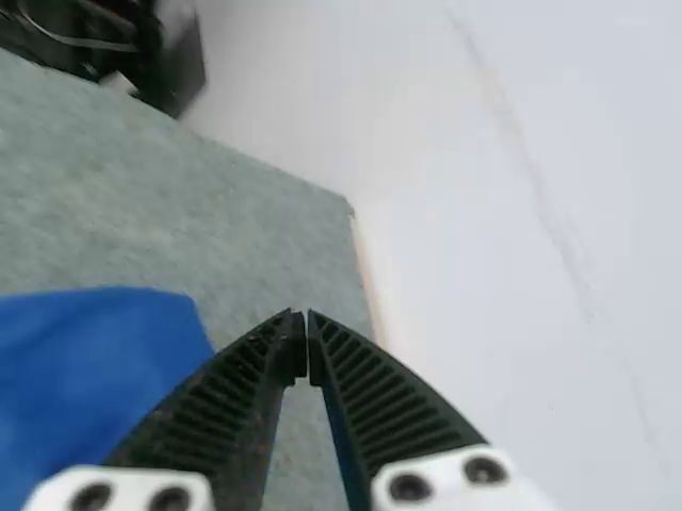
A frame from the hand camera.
Prompt: Which is nearer in depth, the blue shirt at [85, 373] or the spot at [519, 343]?
Response: The blue shirt at [85, 373]

Prompt: Tell me the distance from the viewpoint to the spot at [159, 67]. Answer in m. A rough figure will do.
Response: 1.23 m

Prompt: Camera-to-spot at [98, 75] range? Answer in m. A rough figure will do.
Response: 1.25 m

Prompt: Which is at a greater distance from the camera, the spot at [166, 60] or the spot at [205, 283]?
Response: The spot at [166, 60]

Prompt: Give me the depth of the spot at [644, 316]. Answer in m. A rough figure will do.
Response: 0.40 m

